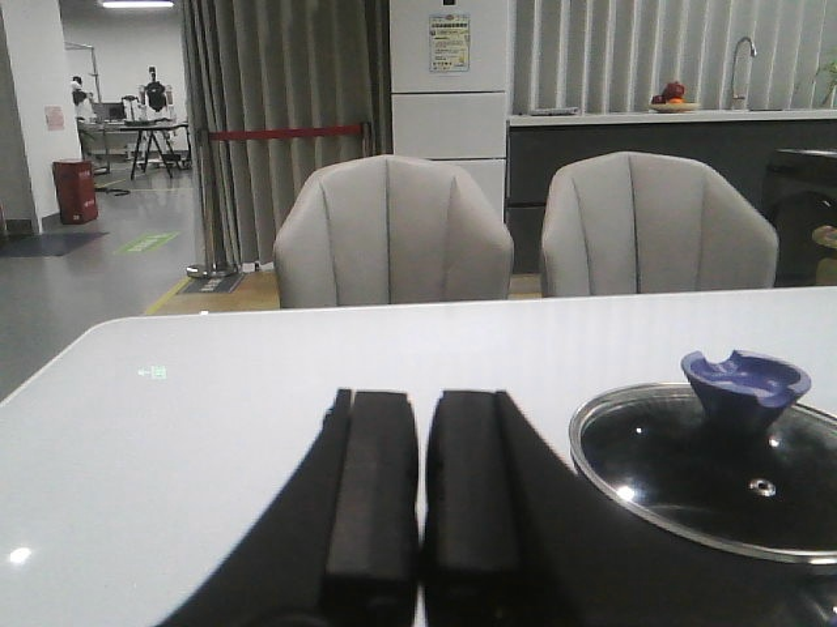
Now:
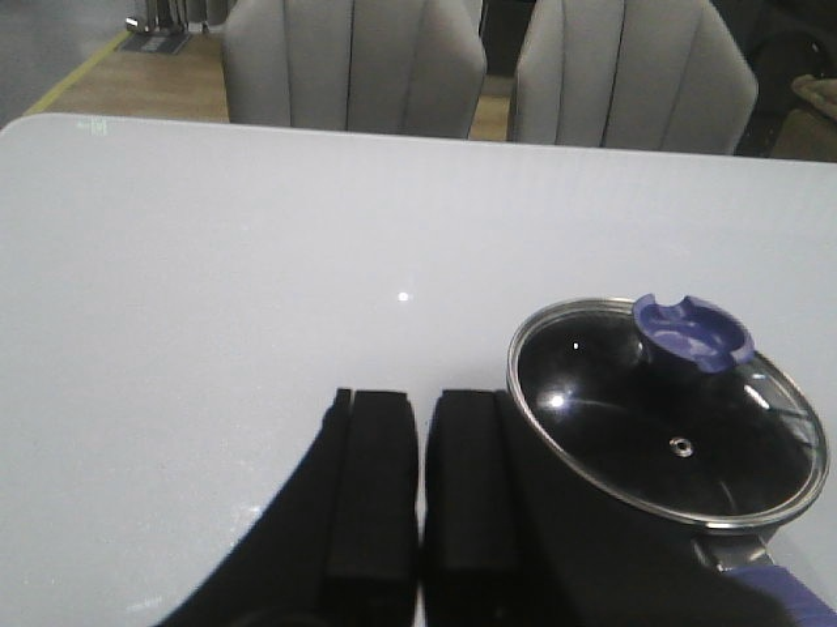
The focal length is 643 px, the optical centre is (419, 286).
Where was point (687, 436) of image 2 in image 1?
[766, 477]
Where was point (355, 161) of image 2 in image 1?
[400, 325]
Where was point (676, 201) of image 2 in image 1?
[719, 328]
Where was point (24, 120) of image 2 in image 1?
[101, 326]
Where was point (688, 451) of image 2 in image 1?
[771, 491]
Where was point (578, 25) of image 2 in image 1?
[592, 202]
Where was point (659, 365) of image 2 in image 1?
[722, 413]
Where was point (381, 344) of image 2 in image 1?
hidden
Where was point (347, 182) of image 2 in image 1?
[394, 342]
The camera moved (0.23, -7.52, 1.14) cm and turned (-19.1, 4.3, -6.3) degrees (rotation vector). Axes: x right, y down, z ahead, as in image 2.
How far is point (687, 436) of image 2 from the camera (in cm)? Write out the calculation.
In image 1: (766, 477)
Lens distortion: small
With the camera's turn undone = (766, 477) rotated by (19.1, -4.3, 6.3) degrees = (682, 286)
Parallax in y = 286 − 436 = -150 px
Pixels from centre = 286 − 286 = 0 px
Depth = (focal length × move down − pixels from centre × move ahead) / parallax = (643 × (-7.52) − 0 × 1.14) / (-150) = (-4835.36 − 0) / (-150) = -4835.36 / (-150) = 32.2 cm
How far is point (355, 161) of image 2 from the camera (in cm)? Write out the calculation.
In image 1: (400, 325)
Lens distortion: small
With the camera's turn undone = (400, 325) rotated by (19.1, -4.3, 6.3) degrees = (357, 101)
Parallax in y = 101 − 161 = -60 px
Pixels from centre = 101 − 286 = -185 px
Depth = (focal length × move down − pixels from centre × move ahead) / parallax = (643 × (-7.52) − (-185) × 1.14) / (-60) = (-4835.36 − (-210.9)) / (-60) = -4624.46 / (-60) = 77.1 cm
